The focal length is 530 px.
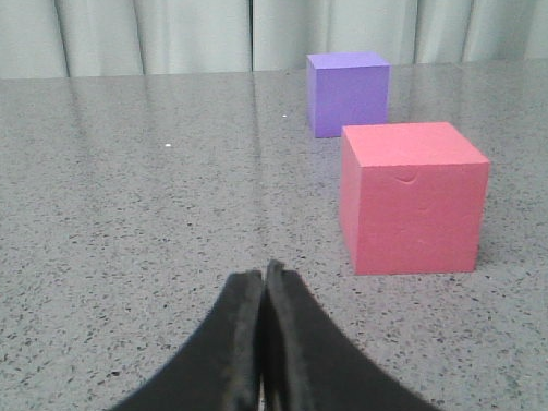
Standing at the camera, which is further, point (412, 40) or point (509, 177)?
point (412, 40)

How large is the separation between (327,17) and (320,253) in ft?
1.560

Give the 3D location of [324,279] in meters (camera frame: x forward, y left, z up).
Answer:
(0.269, -0.025, -0.037)

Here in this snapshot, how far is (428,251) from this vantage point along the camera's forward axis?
26.6 cm

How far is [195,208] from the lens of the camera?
1.129 feet

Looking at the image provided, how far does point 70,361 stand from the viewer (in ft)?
0.729

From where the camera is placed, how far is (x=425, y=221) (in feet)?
0.848

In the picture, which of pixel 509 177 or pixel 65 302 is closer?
pixel 65 302

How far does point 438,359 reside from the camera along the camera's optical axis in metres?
0.219

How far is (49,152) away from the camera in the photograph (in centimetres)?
44.4

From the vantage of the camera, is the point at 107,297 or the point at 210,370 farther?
the point at 107,297

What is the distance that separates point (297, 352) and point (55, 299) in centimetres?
21.0

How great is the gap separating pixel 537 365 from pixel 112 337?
0.571 ft

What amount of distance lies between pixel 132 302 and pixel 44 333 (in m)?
0.040

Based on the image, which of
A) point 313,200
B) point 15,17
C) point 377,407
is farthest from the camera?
point 15,17

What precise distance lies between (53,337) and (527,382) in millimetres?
194

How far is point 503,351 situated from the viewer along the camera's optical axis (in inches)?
8.75

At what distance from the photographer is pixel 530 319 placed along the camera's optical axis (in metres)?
0.240

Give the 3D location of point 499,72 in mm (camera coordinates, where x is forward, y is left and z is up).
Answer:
(639, -268, 158)

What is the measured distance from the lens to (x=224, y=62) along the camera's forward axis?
0.691 metres

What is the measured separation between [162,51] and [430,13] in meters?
0.347

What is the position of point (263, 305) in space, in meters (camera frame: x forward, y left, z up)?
(0.108, 0.002, -0.020)

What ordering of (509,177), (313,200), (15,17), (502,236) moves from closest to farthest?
(502,236), (313,200), (509,177), (15,17)
